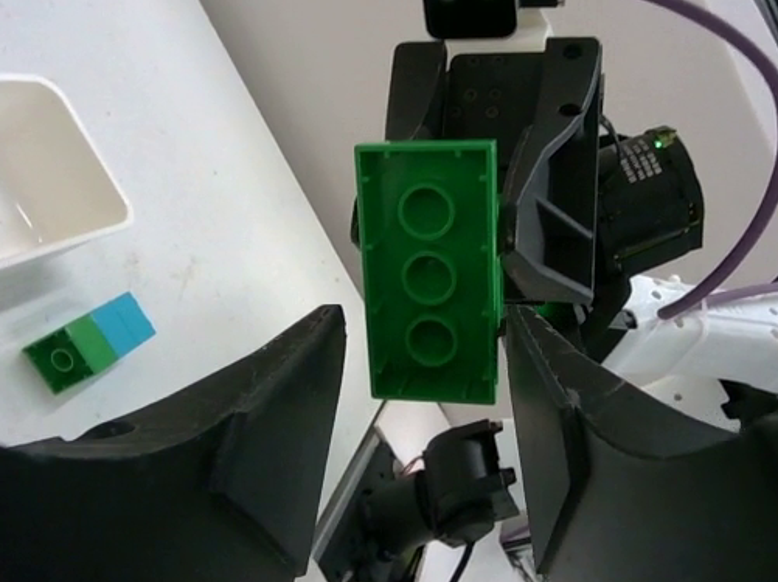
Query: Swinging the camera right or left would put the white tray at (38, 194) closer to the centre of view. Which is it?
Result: left
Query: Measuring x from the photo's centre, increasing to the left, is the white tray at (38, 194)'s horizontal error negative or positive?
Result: positive
